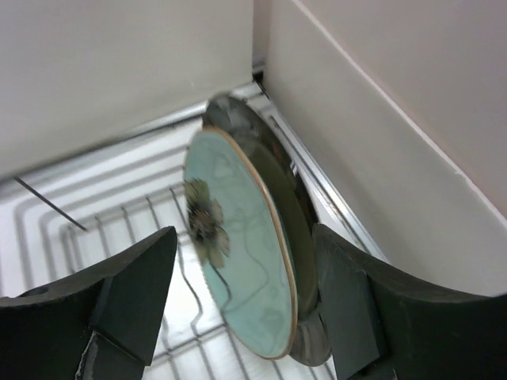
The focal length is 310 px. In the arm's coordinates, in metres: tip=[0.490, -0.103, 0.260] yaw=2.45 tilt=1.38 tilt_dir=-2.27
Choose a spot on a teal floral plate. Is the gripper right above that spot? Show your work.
Teal floral plate: at (242, 277)
Spot straight below the gripper: (244, 285)
Error right in the picture: about -0.002 m
Error up in the picture: about 0.007 m
Picture right, in the arm's axes = (cos(yaw), sin(yaw)) = (cos(2.45), sin(2.45)) = (-0.770, 0.638)
Picture up, in the arm's axes = (-sin(yaw), cos(yaw)) = (-0.638, -0.770)
Move = error right * picture right + error up * picture up = -0.002 * (-0.770, 0.638) + 0.007 * (-0.638, -0.770) = (-0.003, -0.007) m
Goal = tip + move = (0.490, -0.103) + (-0.003, -0.007) = (0.487, -0.110) m
Distance to move = sqrt((-0.003)^2 + (-0.007)^2) = 0.008 m
Lined up (within 0.02 m)? 0.008 < 0.02, so yes
